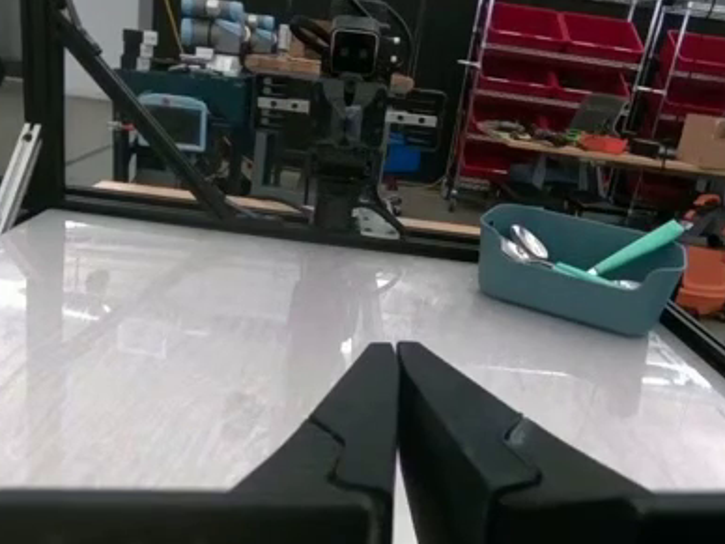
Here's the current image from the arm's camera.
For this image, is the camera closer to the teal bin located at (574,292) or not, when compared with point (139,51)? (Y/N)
Y.
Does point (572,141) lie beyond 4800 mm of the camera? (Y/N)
N.
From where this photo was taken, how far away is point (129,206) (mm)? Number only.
717
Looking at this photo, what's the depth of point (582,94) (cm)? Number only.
356.0
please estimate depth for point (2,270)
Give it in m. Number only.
0.529
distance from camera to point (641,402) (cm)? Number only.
47.6
